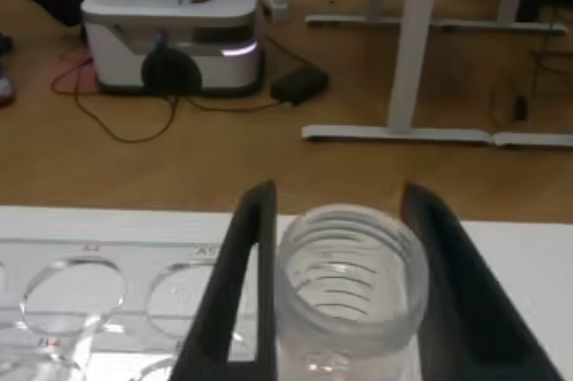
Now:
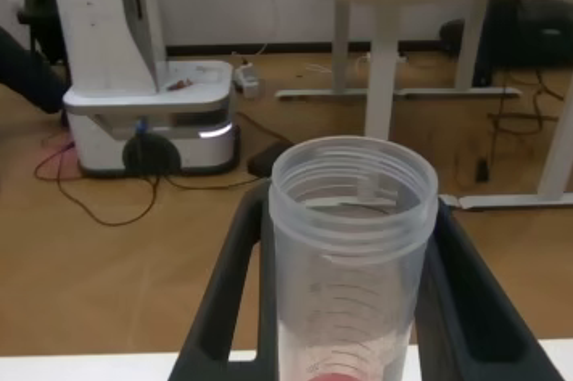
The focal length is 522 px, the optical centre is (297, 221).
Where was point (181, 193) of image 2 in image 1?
[200, 114]
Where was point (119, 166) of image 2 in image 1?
[138, 82]
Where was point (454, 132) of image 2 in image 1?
[492, 68]
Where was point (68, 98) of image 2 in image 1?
[86, 6]
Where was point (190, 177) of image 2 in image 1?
[211, 99]
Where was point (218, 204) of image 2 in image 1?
[237, 127]
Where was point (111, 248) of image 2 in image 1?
[127, 164]
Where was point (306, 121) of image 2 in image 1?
[335, 49]
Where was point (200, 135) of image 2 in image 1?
[223, 53]
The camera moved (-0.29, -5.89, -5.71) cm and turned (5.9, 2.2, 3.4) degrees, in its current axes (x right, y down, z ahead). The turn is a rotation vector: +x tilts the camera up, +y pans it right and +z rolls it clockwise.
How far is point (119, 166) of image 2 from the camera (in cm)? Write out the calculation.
In image 1: (138, 82)
Lens distortion: small
With the camera's turn undone = (138, 82) rotated by (-5.9, -2.2, -3.4) degrees = (113, 147)
Disparity in y = 147 - 166 = -19 px
Pixels from centre = 147 - 221 = -74 px
Depth = (focal length * move down - pixels from centre * move ahead) / disparity = (522 * (-5.89) - (-74) * (-5.71)) / (-19) = (-3074.58 - 422.54) / (-19) = -3497.12 / (-19) = 184.1 cm
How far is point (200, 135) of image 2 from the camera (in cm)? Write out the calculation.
In image 1: (223, 53)
Lens distortion: small
With the camera's turn undone = (223, 53) rotated by (-5.9, -2.2, -3.4) degrees = (197, 115)
Disparity in y = 115 - 135 = -20 px
Pixels from centre = 115 - 221 = -106 px
Depth = (focal length * move down - pixels from centre * move ahead) / disparity = (522 * (-5.89) - (-106) * (-5.71)) / (-20) = (-3074.58 - 605.26) / (-20) = -3679.84 / (-20) = 184.0 cm
